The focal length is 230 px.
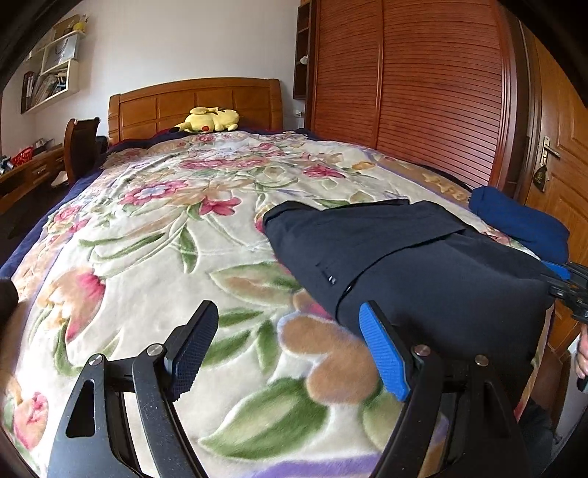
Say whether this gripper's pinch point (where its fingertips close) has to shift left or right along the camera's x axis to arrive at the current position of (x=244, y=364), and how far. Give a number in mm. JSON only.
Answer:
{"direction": "left", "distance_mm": 37}

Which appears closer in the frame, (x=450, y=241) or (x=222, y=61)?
(x=450, y=241)

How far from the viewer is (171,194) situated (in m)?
0.507

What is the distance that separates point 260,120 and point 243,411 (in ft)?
6.210

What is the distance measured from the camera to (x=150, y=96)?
46.23 inches

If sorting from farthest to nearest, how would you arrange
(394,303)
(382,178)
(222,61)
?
(222,61), (382,178), (394,303)

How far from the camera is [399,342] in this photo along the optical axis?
0.247ft

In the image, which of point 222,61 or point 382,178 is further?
point 222,61

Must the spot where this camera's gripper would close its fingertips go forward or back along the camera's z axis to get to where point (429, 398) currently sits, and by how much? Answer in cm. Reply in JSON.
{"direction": "back", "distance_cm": 8.4}

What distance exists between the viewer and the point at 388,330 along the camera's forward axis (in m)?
0.084

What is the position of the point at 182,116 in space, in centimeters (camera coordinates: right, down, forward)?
(-78.3, -97.0, 135.1)

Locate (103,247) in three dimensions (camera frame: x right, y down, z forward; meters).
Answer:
(-0.327, 0.000, 0.303)

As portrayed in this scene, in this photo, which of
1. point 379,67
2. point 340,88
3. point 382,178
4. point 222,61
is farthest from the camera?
point 222,61

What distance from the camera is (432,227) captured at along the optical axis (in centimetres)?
20.6

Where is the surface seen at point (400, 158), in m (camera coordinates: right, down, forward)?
(0.534, -0.423, 0.927)

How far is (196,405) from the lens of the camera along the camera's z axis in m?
0.134

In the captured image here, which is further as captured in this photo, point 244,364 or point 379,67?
point 379,67

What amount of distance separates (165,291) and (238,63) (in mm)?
1947

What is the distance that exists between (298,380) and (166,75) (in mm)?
2001

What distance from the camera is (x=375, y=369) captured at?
0.548 feet

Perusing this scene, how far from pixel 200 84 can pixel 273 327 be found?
72.49 inches

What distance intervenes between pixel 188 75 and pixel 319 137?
1172 mm

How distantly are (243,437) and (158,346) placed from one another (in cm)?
10.9

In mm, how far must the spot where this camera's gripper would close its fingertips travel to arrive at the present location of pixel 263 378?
81

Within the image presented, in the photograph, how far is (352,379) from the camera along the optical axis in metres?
0.161

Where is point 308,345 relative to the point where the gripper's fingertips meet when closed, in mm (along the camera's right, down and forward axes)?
(19, 55, 61)

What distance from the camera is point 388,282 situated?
6.49 inches
